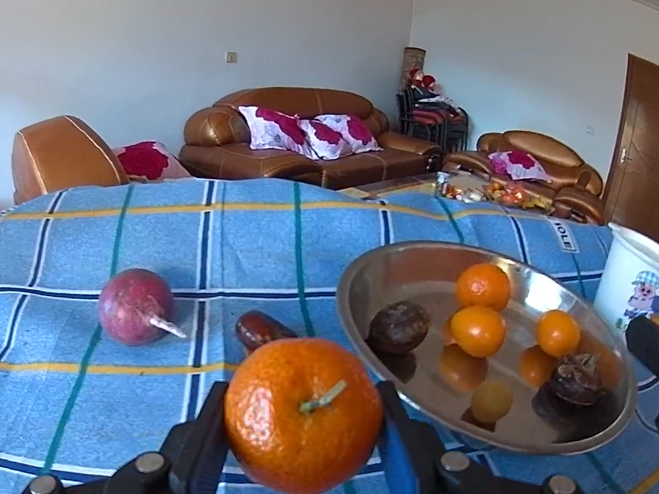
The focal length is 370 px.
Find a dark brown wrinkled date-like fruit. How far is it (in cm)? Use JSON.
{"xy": [399, 327], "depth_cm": 23.5}
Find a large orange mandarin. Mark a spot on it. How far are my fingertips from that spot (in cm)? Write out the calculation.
Where the fingertips would meet: pixel (301, 394), depth ≈ 13.1 cm
Large orange mandarin: pixel (301, 404), depth ≈ 9.0 cm
Forward = object depth - fingertip depth = 9.0 - 13.1 = -4.1 cm
Right of the fingertips ≈ 0.0 cm
Down from the fingertips ≈ -0.8 cm
Total distance = √(forward² + right² + down²) = √((-4.1)² + 0.0² + (-0.8)²) = 4.2 cm
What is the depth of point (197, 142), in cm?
231.7
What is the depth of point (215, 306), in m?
0.28
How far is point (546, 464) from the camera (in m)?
0.17
